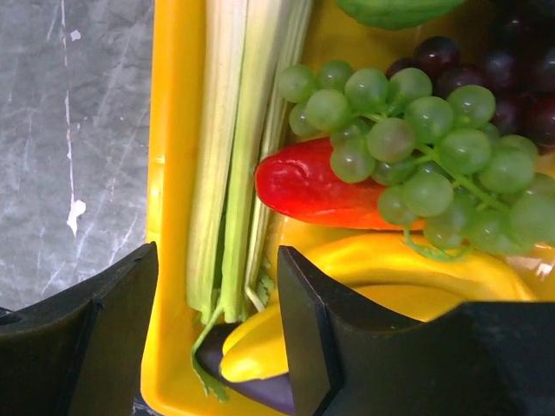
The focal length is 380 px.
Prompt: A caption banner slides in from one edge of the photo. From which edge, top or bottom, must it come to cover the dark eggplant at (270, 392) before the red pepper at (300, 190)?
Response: bottom

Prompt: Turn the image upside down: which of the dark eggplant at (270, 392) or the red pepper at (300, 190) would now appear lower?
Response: the red pepper

